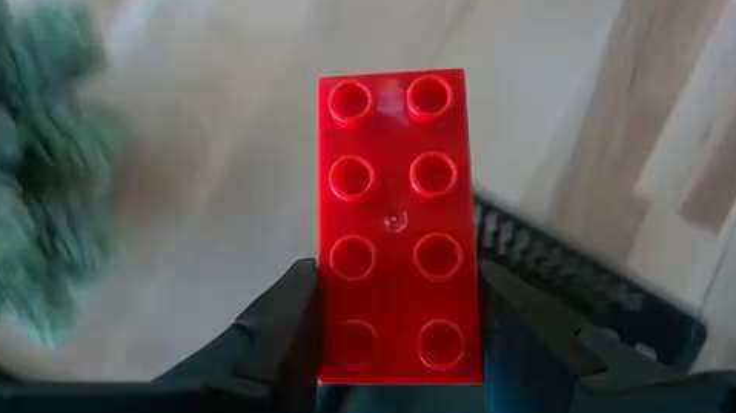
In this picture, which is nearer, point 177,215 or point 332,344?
point 332,344

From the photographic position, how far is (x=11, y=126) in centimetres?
14.2

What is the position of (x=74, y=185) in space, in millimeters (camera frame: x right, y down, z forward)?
(-98, -7, 162)

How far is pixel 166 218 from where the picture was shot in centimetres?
24.8

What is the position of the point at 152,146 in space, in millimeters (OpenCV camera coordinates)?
(-110, -30, 249)

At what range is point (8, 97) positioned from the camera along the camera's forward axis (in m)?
0.143

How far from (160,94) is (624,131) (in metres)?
0.230

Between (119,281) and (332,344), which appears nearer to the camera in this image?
(332,344)

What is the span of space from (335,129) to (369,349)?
0.043 m

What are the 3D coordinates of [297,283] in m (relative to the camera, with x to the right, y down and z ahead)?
(-0.013, 0.014, 0.092)

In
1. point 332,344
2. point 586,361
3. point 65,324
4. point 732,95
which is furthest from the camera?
point 732,95

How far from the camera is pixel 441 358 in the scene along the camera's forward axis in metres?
0.091

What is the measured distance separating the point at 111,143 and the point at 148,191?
0.083 meters

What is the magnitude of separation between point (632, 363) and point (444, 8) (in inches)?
8.50

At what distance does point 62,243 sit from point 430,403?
0.171m

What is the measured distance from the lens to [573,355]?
0.222 ft

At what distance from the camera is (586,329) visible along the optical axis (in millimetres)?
76

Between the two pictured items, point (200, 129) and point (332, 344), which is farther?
point (200, 129)

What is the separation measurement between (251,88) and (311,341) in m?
0.190

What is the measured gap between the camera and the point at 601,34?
244 mm

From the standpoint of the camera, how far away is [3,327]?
247 millimetres

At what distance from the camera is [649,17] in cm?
24.3

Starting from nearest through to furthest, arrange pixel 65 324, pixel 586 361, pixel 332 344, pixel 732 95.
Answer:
pixel 586 361 < pixel 332 344 < pixel 65 324 < pixel 732 95
